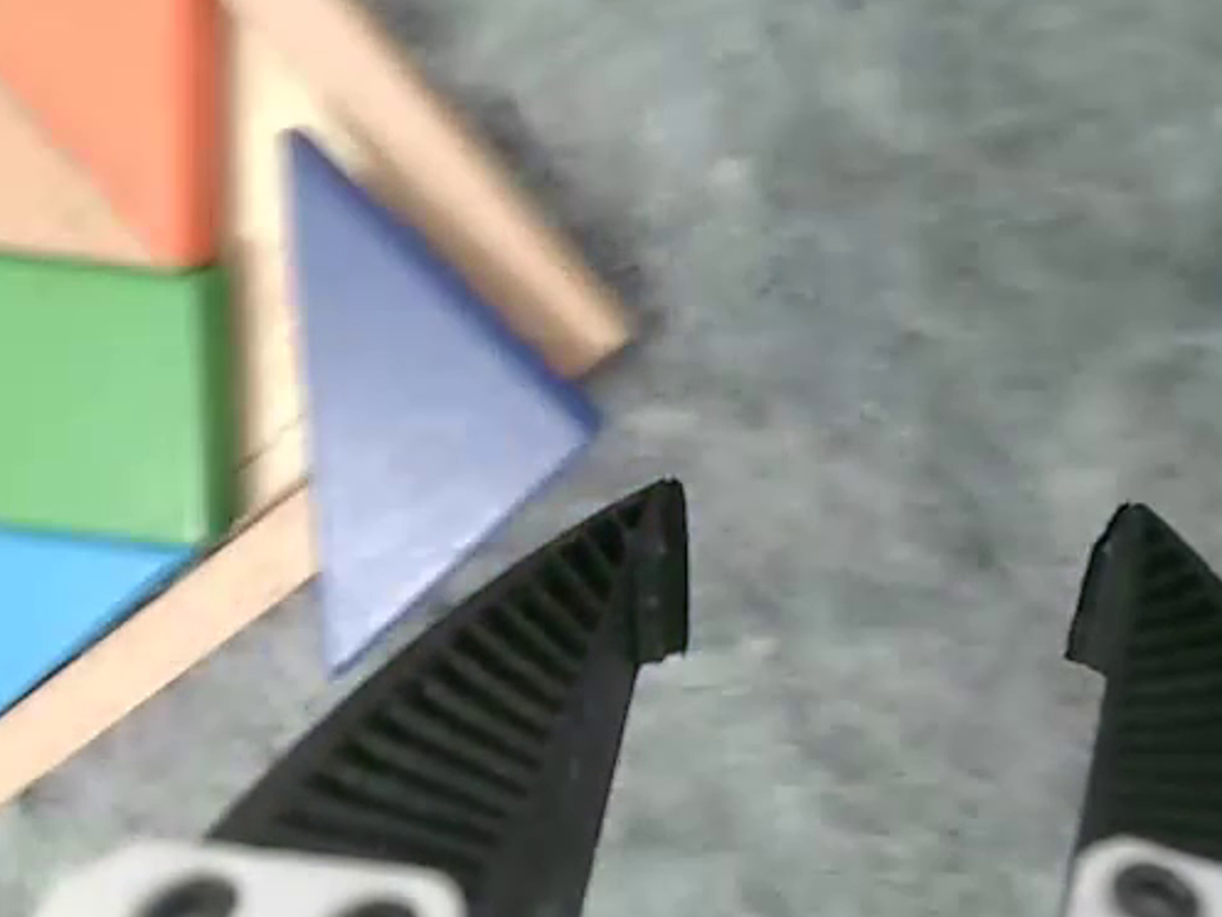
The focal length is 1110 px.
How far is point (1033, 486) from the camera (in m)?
0.147
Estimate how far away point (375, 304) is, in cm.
13.1
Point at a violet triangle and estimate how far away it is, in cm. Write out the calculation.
Pixel: (410, 405)
Endpoints: (305, 402), (563, 379)
Apparent size = √((563 - 305)² + (402 - 379)²) = 259 px
True size ≈ 3.1 cm
Depth = focal length × true size / apparent size = 1110 × 3.1 / 259 = 13.3 cm
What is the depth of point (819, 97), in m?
0.137
